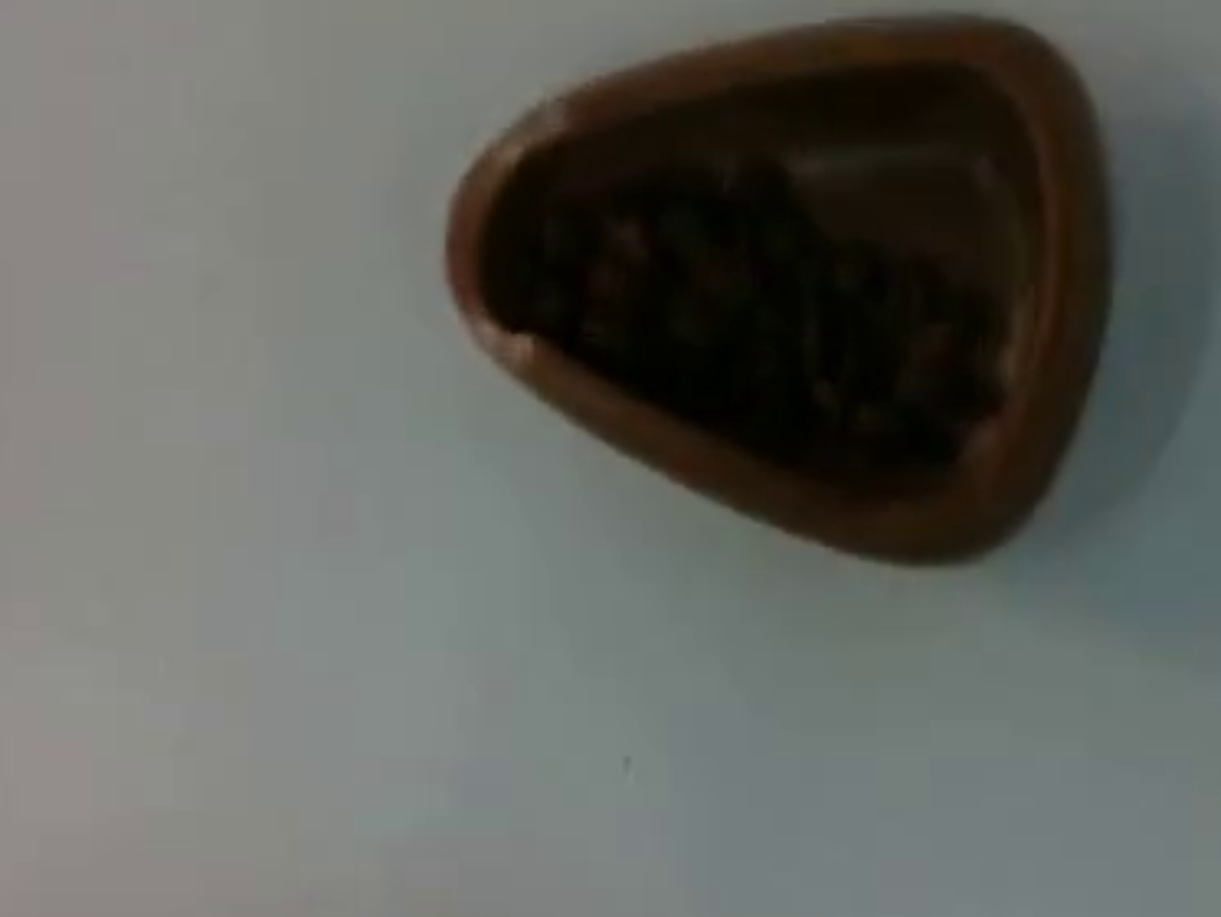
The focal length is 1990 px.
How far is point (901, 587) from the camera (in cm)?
30.2
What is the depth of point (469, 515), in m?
0.31
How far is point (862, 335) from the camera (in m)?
0.29
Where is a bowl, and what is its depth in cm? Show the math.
Pixel: (931, 139)
Edge pixels: (453, 289), (1104, 289)
Apparent size = 1104 - 453 = 651 px
Actual size: about 9.4 cm
Depth = focal length * actual size / apparent size = 1990 * 9.4 / 651 = 28.7 cm
